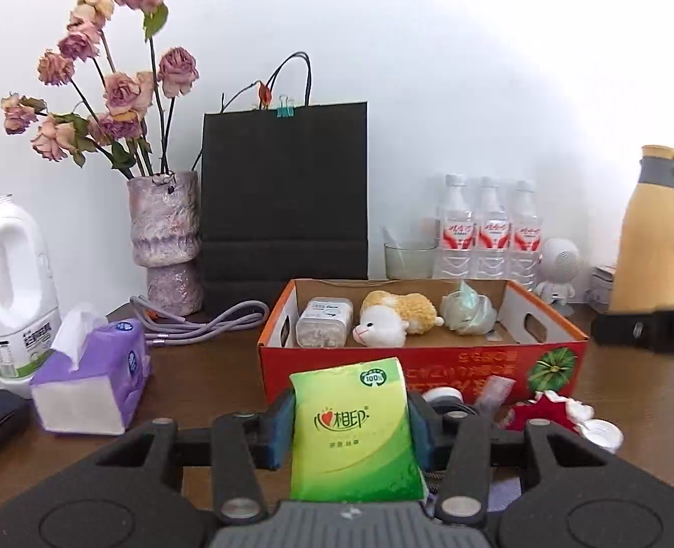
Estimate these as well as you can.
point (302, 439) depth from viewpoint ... 12.4 centimeters
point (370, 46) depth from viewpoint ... 56.2 centimeters
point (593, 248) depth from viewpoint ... 61.4 centimeters
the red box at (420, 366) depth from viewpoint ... 32.1 centimeters
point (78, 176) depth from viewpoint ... 64.5 centimeters
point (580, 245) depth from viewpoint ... 61.6 centimeters
